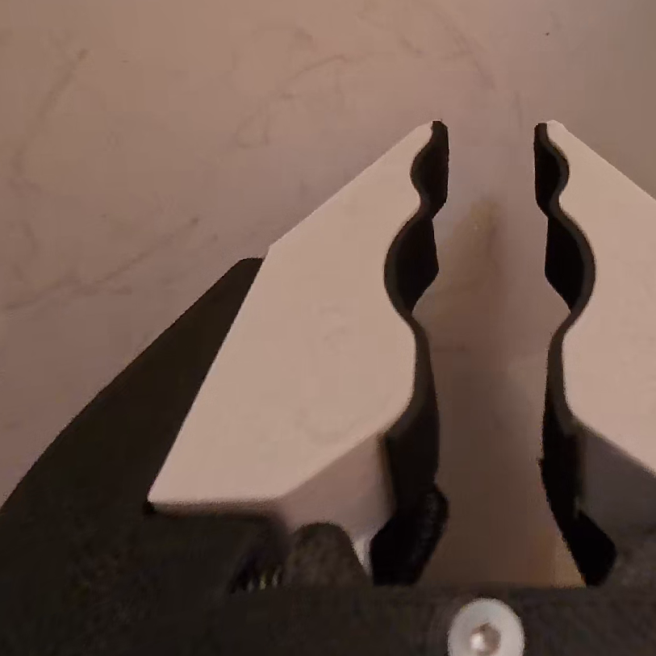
[request] I want to know how far the point at <229, 293> is from the camera. I need it in mm.
[reply] 94 millimeters.
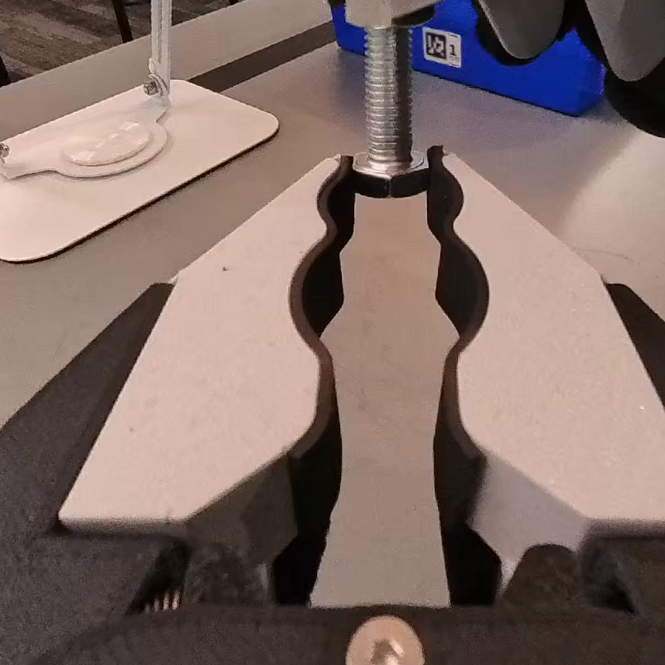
[request] I want to know how far the point at <515, 664> is from the camera. I need it in mm.
[reply] 53 millimeters.
